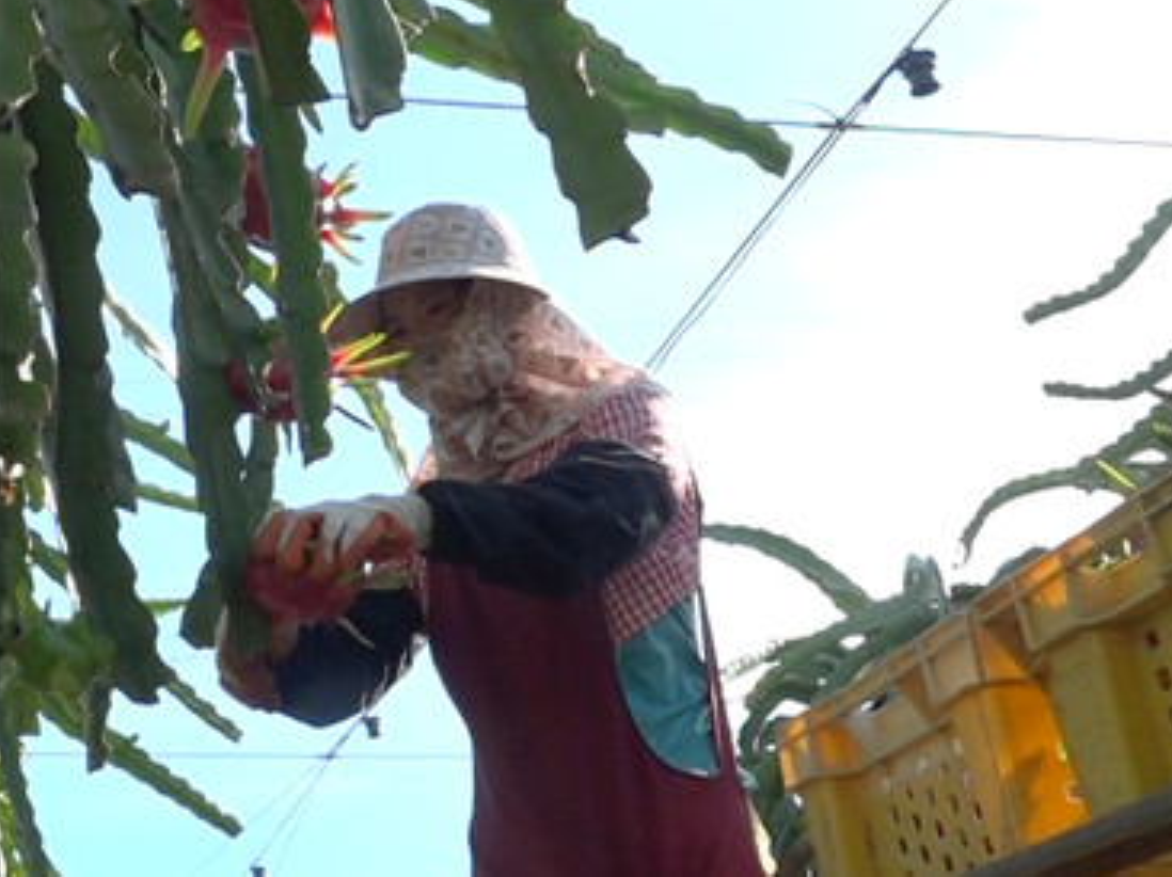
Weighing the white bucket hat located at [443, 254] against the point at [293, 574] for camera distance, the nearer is the point at [293, 574].
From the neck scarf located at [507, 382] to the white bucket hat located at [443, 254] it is 0.6ft.
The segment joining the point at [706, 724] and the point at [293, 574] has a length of 2.5ft.
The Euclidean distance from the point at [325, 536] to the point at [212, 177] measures 1.4ft.
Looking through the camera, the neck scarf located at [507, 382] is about 14.6ft away.
